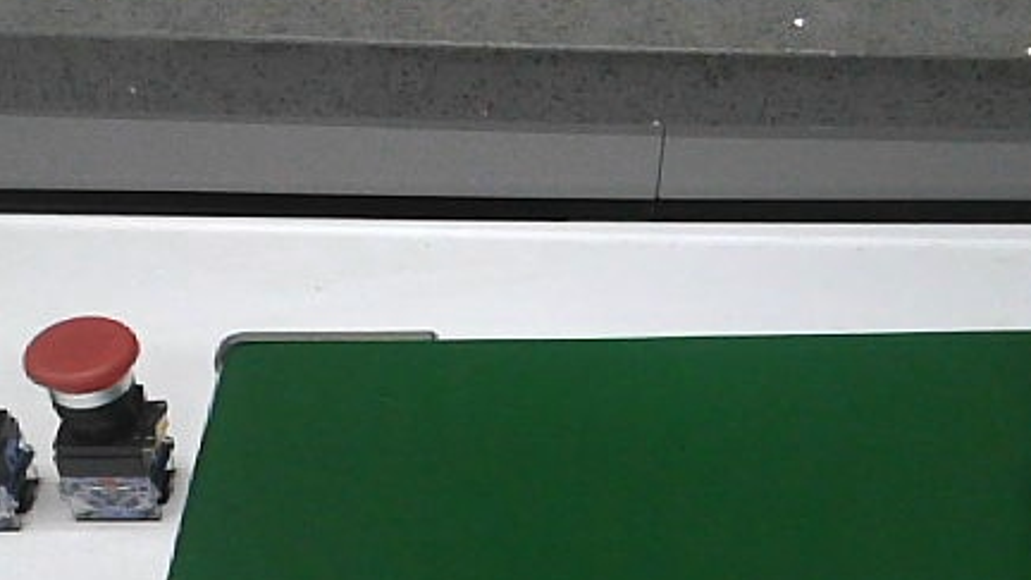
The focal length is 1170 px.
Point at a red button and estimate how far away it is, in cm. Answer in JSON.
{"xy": [84, 354], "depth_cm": 41.3}
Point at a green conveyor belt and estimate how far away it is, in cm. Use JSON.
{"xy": [764, 500], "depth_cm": 37.8}
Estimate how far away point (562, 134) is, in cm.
58.7
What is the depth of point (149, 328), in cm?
54.2
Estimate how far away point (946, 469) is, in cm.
39.2
